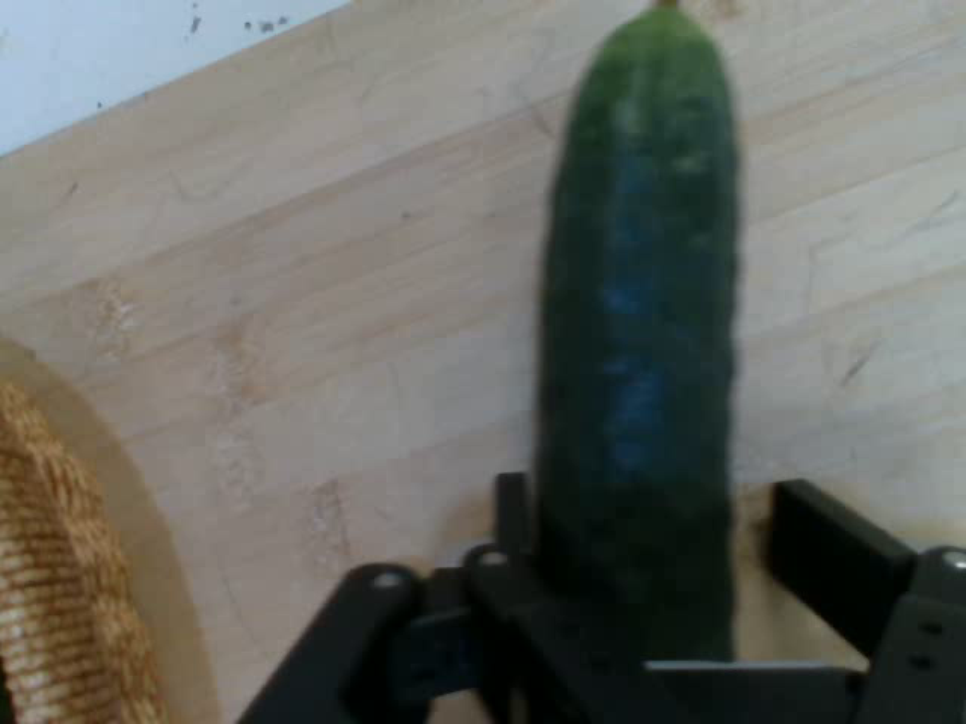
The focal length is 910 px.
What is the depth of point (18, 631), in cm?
14.8
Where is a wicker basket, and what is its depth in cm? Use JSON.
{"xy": [76, 644], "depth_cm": 15.7}
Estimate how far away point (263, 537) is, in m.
0.22
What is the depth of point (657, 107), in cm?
17.1
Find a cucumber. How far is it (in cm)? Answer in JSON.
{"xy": [636, 355], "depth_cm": 16.3}
